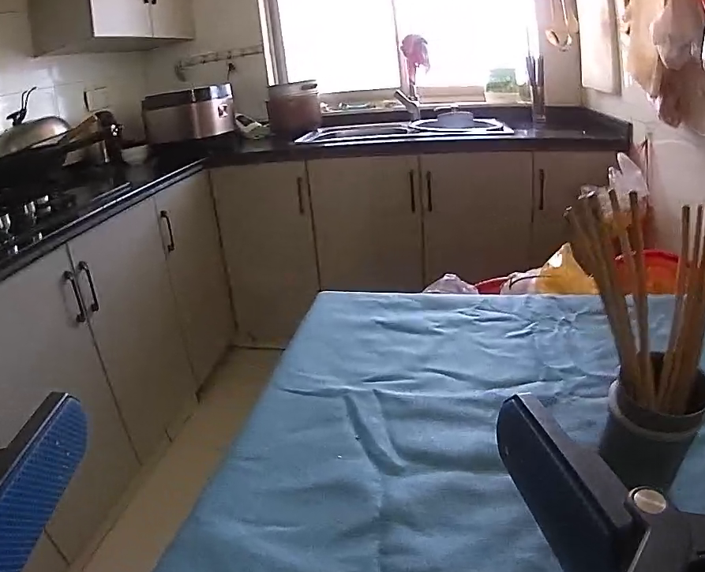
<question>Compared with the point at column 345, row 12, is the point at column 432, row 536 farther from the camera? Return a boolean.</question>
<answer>false</answer>
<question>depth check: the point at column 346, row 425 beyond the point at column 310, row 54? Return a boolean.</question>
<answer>false</answer>
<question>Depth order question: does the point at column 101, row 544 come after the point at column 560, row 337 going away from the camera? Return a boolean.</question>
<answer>true</answer>
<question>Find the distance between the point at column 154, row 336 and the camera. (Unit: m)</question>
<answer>1.306 m from the camera.</answer>
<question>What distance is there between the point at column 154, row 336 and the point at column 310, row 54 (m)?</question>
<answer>I'd say 1.416 m.</answer>
